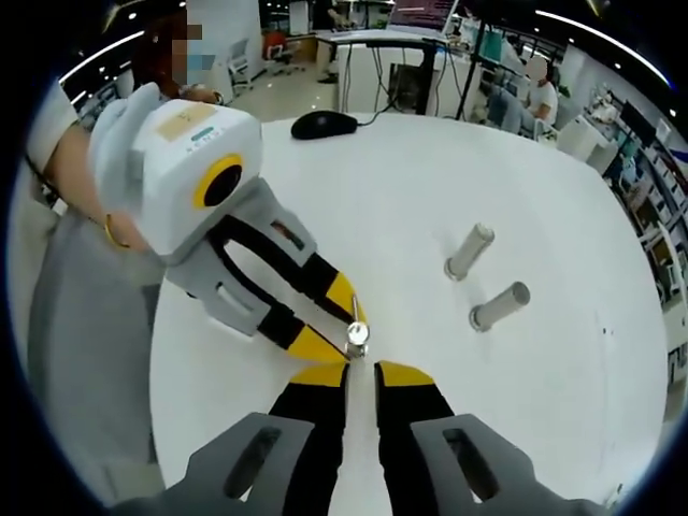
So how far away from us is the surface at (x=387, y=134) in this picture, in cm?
Approx. 33.7 cm.
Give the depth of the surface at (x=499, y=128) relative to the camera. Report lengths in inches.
Approx. 56.6 in.
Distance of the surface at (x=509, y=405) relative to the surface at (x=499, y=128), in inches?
Approx. 84.8 in.
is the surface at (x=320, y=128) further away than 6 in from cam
Yes.
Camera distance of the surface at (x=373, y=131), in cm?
Approx. 34.2 cm.
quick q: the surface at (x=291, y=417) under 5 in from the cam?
Yes.
